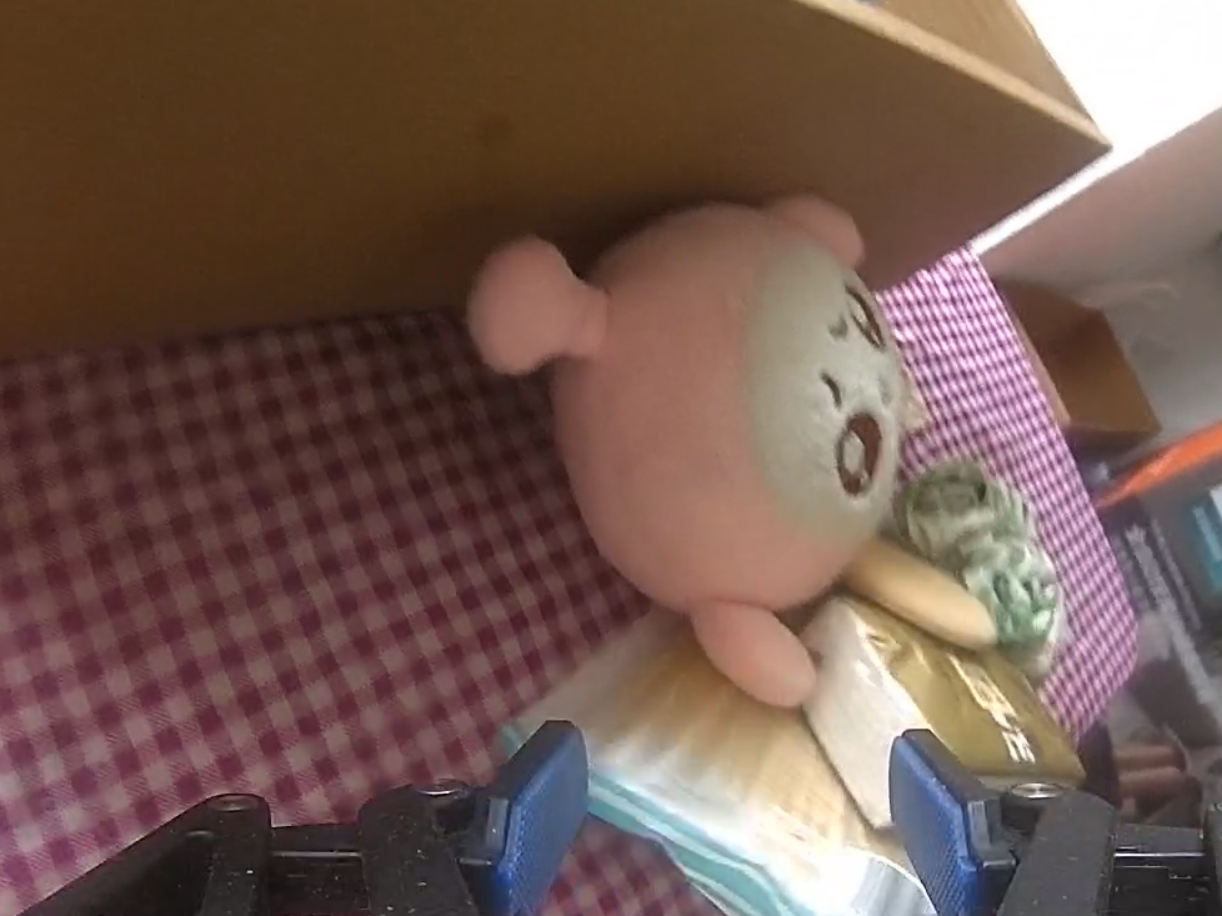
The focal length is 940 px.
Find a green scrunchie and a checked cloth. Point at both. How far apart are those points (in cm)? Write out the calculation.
Green scrunchie: at (972, 541), depth: about 28.1 cm
Checked cloth: at (110, 555), depth: about 14.3 cm
Gap across the image: about 18.7 cm
Depth gap = 28.1 - 14.3 = 13.8 cm
Straight-line distance = sqrt(gap across the image^2 + depth gap^2) = sqrt(18.7^2 + 13.8^2) = 23.2 cm
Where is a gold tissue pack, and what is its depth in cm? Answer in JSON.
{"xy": [935, 704], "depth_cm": 21.4}
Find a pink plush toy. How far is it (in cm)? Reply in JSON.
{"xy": [722, 429], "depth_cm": 18.9}
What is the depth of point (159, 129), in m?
0.106
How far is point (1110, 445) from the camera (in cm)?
122.4
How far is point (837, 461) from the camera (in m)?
0.200
